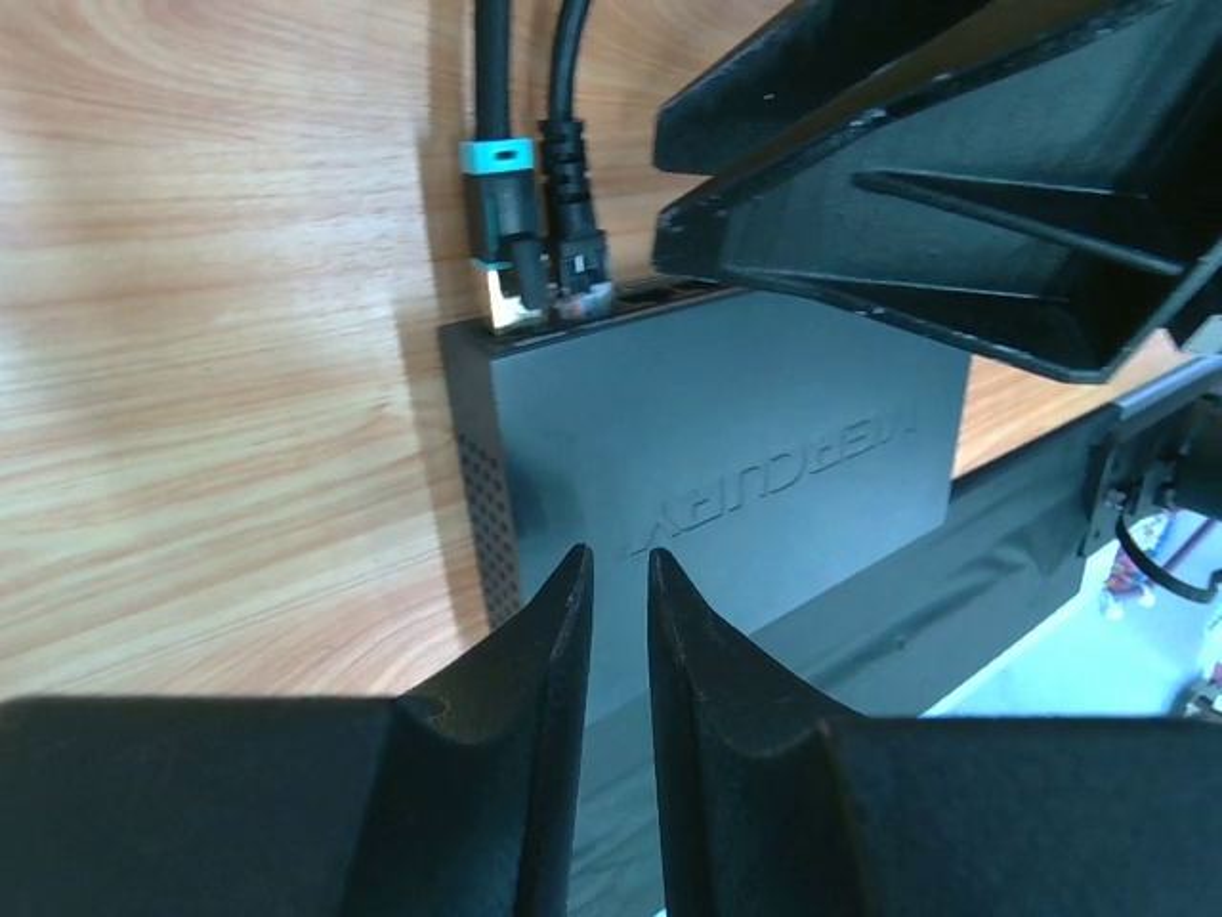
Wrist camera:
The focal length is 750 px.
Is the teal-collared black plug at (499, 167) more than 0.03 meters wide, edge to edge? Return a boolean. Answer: false
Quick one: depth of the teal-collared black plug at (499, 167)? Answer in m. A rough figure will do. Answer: about 0.13 meters
